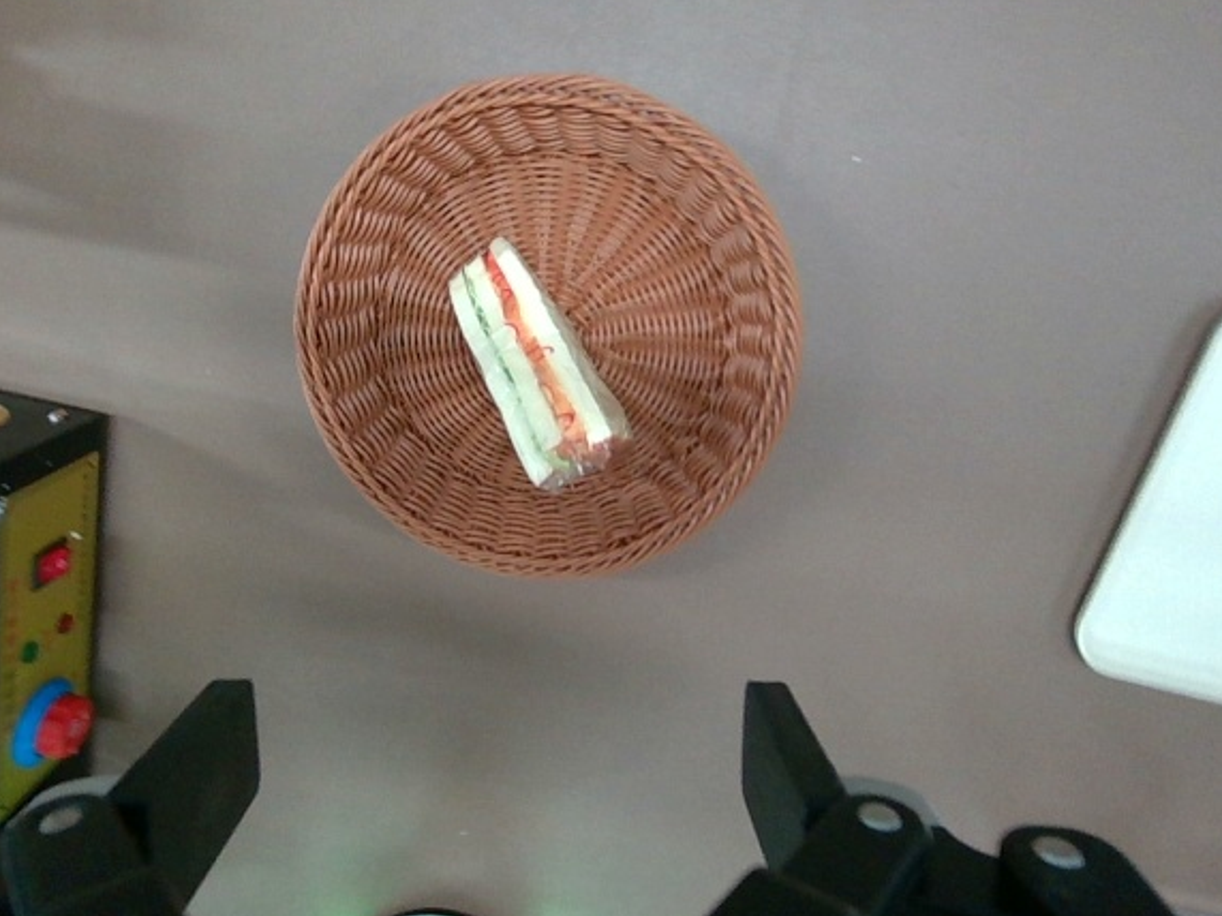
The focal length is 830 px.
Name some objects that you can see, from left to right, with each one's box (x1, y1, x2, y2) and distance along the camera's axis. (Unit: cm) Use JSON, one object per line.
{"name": "brown wicker basket", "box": [295, 75, 800, 576], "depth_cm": 50.2}
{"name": "plastic-wrapped bread", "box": [449, 238, 631, 490], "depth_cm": 42.5}

